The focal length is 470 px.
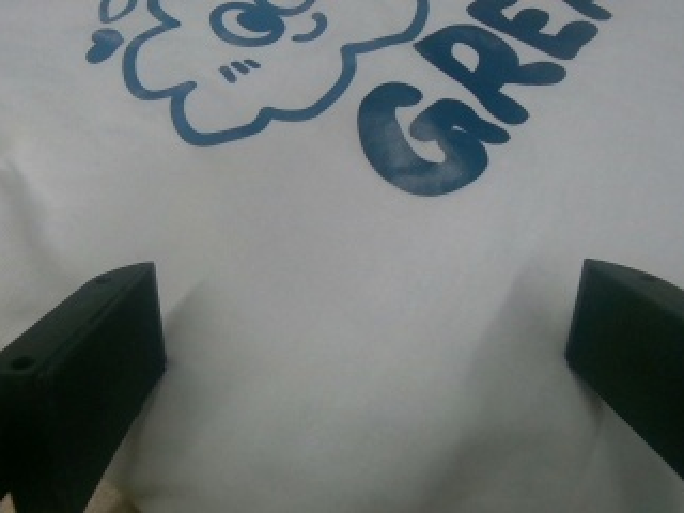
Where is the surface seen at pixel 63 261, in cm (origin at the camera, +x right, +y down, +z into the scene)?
(-6.0, 0.1, 9.6)

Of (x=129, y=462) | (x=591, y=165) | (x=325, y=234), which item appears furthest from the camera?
(x=591, y=165)

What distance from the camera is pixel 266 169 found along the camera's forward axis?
0.370 ft

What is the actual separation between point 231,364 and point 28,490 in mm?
39

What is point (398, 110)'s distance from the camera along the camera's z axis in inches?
5.28

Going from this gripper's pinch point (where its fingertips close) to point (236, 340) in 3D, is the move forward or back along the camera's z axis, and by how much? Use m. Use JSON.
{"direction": "back", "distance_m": 0.022}

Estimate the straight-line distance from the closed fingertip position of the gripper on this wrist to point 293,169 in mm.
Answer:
32

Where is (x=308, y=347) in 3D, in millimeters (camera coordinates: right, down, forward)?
(-7, 18, 92)

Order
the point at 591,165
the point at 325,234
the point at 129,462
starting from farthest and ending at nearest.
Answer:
the point at 591,165
the point at 325,234
the point at 129,462

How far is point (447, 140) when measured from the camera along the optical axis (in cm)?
13.0

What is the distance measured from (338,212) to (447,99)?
5.8 cm

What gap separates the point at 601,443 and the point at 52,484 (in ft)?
0.29

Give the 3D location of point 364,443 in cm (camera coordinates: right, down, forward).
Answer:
(0.4, 3.4, 8.4)

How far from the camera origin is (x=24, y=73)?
0.14m

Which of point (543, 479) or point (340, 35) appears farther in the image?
point (340, 35)

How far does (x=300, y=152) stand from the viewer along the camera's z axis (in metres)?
0.12

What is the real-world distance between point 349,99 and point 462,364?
0.08m

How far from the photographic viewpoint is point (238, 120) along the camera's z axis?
0.13 meters

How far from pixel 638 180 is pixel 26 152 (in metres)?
0.16

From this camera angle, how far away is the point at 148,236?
0.10 meters

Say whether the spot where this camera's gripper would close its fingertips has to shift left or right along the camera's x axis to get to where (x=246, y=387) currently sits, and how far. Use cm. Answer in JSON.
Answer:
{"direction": "left", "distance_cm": 2.1}

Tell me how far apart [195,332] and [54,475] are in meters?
0.04

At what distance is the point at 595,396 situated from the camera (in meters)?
0.09

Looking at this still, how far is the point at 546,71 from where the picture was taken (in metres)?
0.14

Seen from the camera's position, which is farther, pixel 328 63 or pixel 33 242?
pixel 328 63

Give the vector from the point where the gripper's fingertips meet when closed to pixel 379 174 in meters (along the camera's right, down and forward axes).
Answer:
(0.007, -0.030, 0.013)
